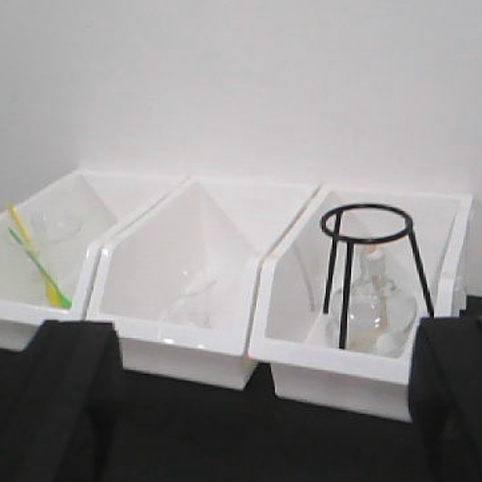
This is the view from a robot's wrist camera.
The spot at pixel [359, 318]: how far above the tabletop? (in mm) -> about 51 mm
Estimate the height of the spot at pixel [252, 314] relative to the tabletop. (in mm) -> about 78 mm
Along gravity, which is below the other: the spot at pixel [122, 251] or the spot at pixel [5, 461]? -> the spot at pixel [122, 251]
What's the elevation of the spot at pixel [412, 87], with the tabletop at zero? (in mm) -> about 223 mm
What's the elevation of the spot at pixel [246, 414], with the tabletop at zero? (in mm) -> about 0 mm
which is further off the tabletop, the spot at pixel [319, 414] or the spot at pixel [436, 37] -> the spot at pixel [436, 37]
